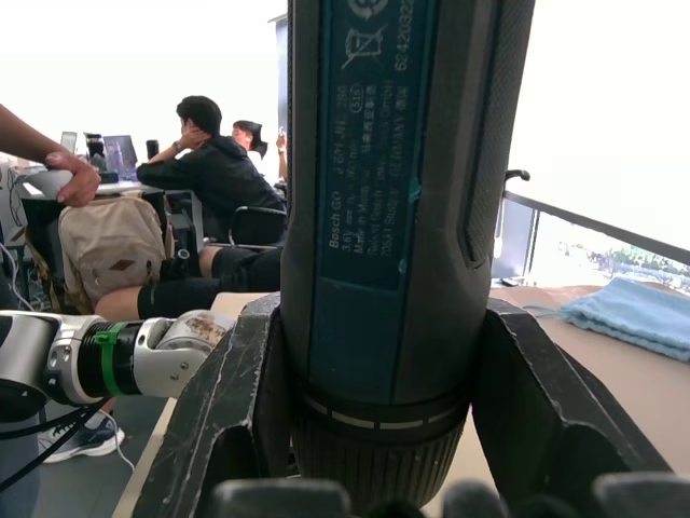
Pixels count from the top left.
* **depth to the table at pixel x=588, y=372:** 0.063 meters
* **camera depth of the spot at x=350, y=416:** 0.075 meters
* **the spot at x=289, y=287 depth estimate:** 0.072 meters
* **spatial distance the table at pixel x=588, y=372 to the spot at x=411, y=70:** 0.051 meters
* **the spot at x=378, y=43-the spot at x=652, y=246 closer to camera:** The spot at x=378, y=43
